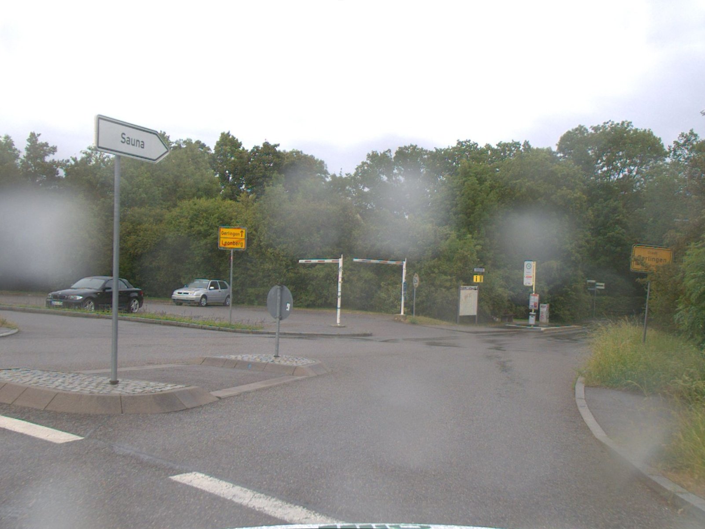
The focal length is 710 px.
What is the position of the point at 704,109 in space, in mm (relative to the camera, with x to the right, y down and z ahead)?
(8486, -3563, 17332)

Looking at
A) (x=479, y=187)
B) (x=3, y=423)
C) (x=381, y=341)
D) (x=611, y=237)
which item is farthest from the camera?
(x=611, y=237)

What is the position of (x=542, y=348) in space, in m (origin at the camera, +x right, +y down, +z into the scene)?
(5.68, 2.39, 21.45)

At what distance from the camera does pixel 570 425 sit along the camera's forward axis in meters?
7.94

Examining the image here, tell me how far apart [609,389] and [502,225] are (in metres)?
57.8

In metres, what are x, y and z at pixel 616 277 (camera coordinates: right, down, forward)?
(27.13, 1.27, 73.68)

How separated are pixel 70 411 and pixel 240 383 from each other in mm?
2771

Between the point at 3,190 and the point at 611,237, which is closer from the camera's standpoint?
the point at 3,190

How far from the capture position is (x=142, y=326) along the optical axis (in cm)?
1925

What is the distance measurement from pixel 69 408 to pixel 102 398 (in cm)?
35

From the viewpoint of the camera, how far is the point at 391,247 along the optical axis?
40844 mm

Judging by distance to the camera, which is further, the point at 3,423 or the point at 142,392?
the point at 142,392

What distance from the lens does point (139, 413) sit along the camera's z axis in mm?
6755

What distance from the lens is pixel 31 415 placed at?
636 cm

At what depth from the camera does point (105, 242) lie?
44.6 m

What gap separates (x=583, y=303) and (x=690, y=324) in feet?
167

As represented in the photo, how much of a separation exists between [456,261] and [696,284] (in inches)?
1087

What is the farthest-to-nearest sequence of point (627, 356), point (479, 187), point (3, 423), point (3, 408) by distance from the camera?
point (479, 187), point (627, 356), point (3, 408), point (3, 423)

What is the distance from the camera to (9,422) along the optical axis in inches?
240

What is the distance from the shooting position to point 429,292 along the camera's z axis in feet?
129

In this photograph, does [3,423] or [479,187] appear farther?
[479,187]

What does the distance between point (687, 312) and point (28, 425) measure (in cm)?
1096

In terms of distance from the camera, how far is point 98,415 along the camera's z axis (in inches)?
256
